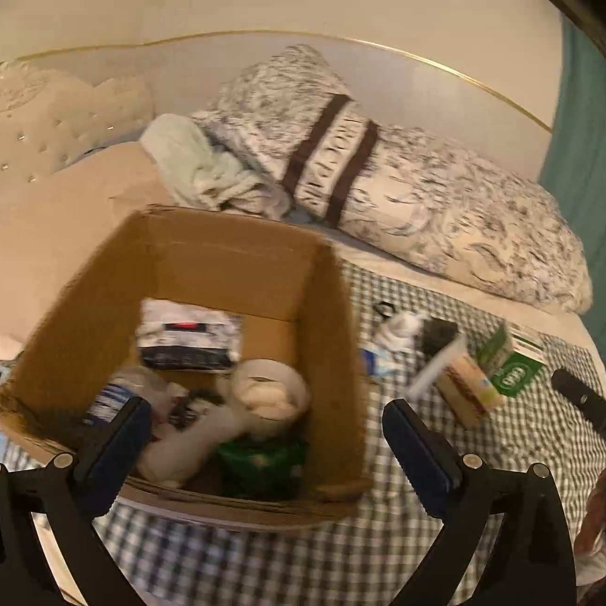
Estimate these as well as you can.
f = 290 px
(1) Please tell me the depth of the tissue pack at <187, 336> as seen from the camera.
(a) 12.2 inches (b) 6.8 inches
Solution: (a)
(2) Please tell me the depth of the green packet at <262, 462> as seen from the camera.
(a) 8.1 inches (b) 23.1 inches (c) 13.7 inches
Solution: (a)
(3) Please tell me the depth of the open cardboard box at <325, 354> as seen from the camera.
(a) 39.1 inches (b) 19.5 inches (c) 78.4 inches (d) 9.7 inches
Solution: (d)
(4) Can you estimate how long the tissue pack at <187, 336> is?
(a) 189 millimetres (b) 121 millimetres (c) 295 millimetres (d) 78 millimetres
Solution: (b)
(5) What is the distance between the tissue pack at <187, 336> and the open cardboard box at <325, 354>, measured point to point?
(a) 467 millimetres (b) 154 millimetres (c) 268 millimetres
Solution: (b)
